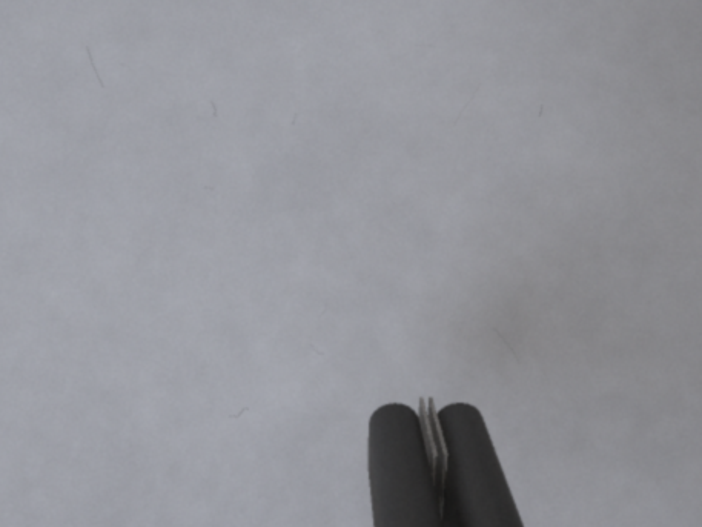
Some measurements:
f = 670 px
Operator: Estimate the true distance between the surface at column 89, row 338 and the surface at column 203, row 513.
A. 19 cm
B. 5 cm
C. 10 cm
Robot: B
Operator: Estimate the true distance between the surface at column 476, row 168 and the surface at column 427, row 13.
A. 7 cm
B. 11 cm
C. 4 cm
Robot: C
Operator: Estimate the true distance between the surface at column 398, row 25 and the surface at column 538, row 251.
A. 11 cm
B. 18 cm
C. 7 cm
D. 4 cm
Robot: C
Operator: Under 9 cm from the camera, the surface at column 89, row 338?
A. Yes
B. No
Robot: B
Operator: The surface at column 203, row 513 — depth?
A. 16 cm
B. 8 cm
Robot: A
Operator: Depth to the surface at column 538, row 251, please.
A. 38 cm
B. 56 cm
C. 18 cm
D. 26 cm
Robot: C
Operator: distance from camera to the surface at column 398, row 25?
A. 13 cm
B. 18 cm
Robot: B
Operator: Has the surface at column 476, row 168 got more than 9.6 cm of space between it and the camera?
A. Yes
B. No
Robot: A
